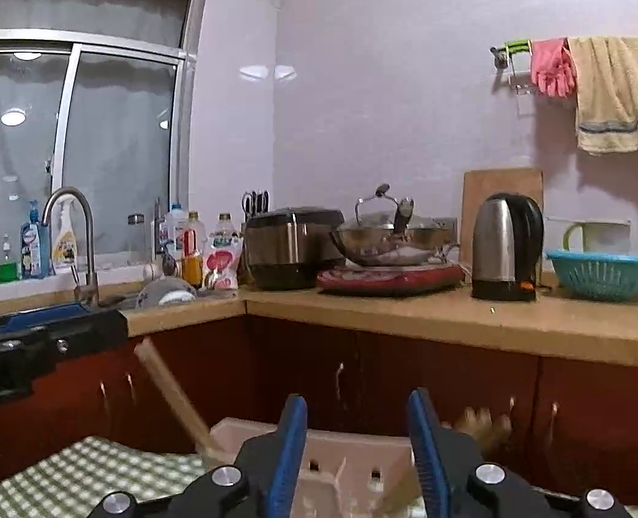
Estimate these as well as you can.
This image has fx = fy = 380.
Tell me the distance from the viewpoint to the caddy at (x=348, y=516). Answer in cm. Roughly is fine.
24 cm
Tell me the distance from the viewpoint to the point at (x=157, y=460). Answer in cm. Roughly is fine.
49 cm
Tell me the distance from the viewpoint to the point at (x=89, y=461). Answer in cm. Roughly is fine.
46 cm
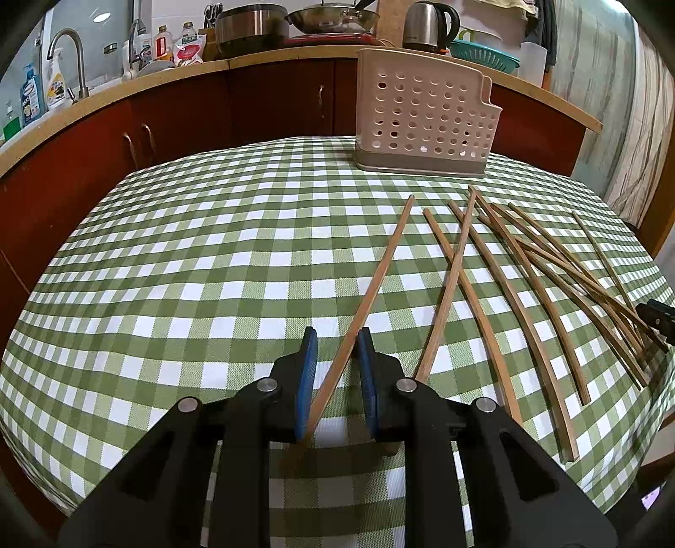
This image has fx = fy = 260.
Tell me the distance from the viewpoint to the perforated beige utensil holder at (x=422, y=118). Answer in cm. Roughly is fine.
24 cm
Tell me the distance from the viewpoint to the point at (x=349, y=103). Answer in cm. Roughly is fine.
60 cm
Tell me the distance from the viewpoint to the point at (x=380, y=120). Answer in cm. Roughly is fine.
25 cm
